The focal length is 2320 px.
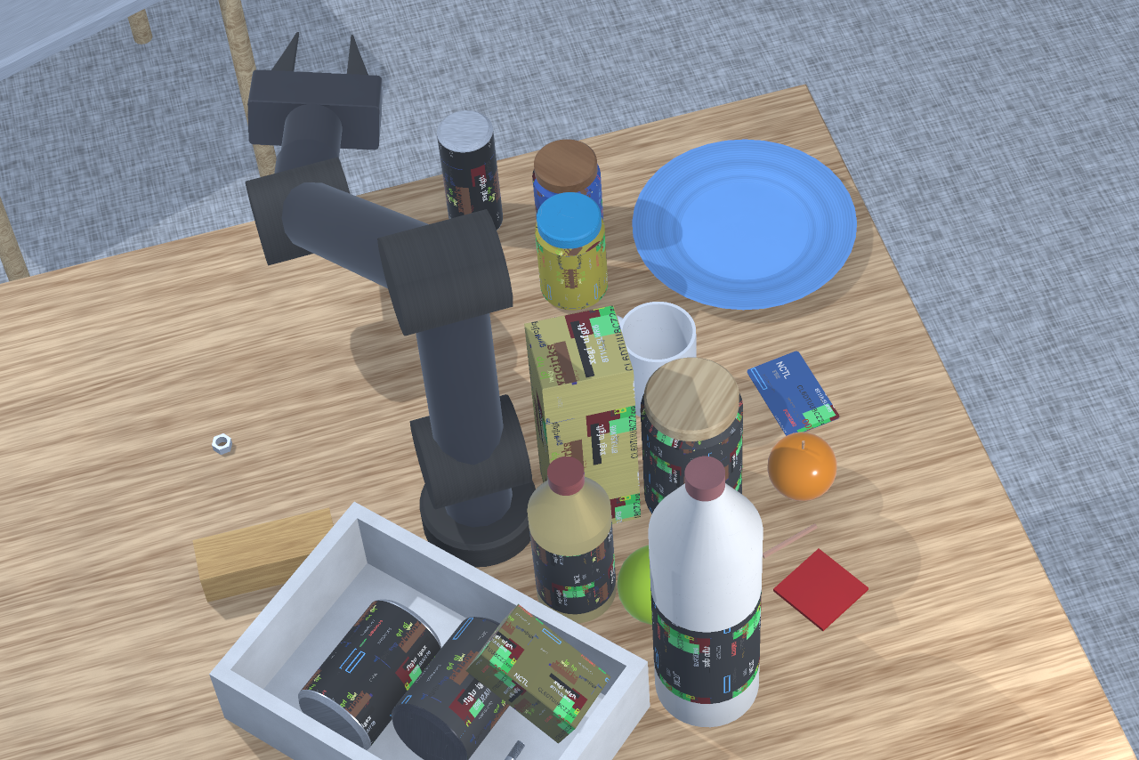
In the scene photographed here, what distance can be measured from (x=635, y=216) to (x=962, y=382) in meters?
0.89

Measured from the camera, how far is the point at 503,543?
2020 millimetres

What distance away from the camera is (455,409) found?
188.5cm

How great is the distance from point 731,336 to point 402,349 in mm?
310

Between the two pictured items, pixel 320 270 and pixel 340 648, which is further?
pixel 320 270

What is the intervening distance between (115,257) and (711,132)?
607 millimetres

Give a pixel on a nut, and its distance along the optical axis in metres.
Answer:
(220,440), 2.136 metres

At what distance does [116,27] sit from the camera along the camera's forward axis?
11.439 ft

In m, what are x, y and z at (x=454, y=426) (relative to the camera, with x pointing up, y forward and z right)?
(-0.038, 1.905, -0.095)

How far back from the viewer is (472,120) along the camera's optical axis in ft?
7.16

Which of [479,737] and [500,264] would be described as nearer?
[500,264]

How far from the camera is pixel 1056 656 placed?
1.96m

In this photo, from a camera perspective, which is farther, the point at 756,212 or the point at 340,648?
the point at 756,212

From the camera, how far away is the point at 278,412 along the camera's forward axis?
7.077 ft

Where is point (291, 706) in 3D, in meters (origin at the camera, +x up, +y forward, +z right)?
(-0.265, 1.884, -0.226)

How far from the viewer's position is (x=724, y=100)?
131.16 inches

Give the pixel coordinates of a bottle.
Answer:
(572, 543)

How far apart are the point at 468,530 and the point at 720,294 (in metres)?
0.36

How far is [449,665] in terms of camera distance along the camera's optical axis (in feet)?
6.21
